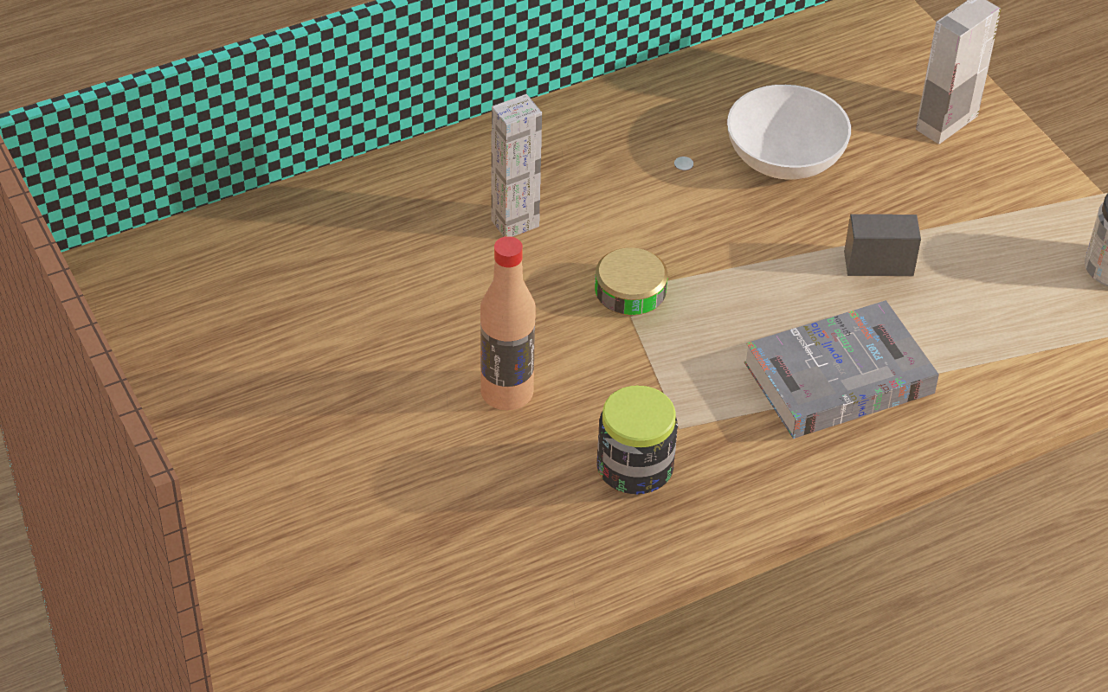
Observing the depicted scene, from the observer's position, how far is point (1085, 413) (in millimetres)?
2520

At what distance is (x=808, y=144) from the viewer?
9.215ft

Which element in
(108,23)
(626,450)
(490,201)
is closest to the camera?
(626,450)

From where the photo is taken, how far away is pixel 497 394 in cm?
248.8

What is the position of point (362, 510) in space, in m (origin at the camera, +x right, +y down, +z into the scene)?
(-0.207, 0.178, 2.403)

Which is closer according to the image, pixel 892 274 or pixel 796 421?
pixel 796 421

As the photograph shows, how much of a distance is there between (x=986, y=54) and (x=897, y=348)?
1.507 ft

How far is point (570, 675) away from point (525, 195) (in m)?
1.010

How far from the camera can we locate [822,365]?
2.516 m

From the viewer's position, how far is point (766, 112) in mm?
2821

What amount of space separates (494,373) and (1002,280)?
0.642m

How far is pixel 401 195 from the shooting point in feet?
8.976

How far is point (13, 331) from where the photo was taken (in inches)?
92.45

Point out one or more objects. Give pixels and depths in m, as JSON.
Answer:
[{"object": "bottle", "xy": [507, 331], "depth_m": 2.409}, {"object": "box", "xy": [957, 68], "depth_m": 2.735}]

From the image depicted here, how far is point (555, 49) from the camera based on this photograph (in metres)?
2.822

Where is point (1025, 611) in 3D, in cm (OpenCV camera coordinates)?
(74.0, 41.7, 349.2)

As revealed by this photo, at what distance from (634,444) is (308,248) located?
1.761ft

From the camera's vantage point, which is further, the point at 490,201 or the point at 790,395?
the point at 490,201
